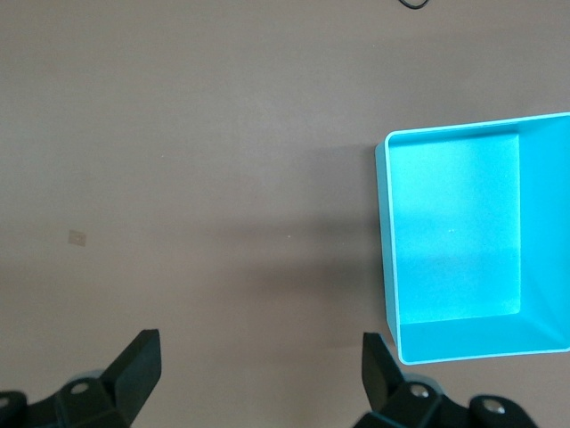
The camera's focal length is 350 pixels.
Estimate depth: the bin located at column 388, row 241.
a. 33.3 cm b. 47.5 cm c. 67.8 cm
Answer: b. 47.5 cm
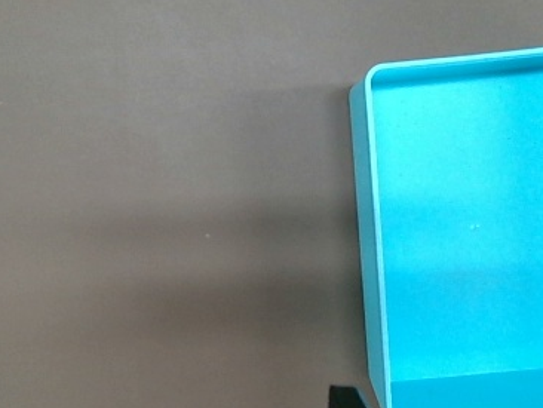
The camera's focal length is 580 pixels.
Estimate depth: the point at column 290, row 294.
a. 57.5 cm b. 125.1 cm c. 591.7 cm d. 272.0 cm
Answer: a. 57.5 cm
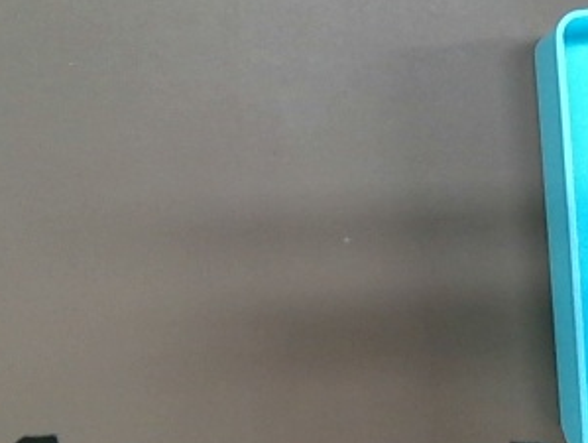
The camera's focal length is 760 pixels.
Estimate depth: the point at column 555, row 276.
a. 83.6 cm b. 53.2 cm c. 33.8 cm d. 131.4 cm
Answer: b. 53.2 cm
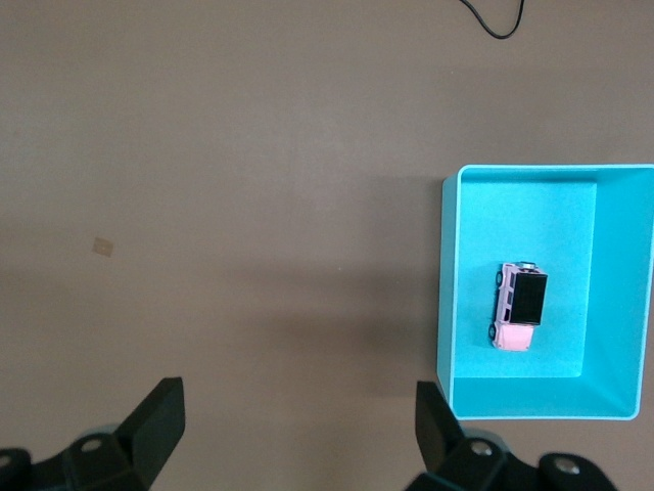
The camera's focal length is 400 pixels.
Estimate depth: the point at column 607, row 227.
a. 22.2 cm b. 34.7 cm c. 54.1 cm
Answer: c. 54.1 cm
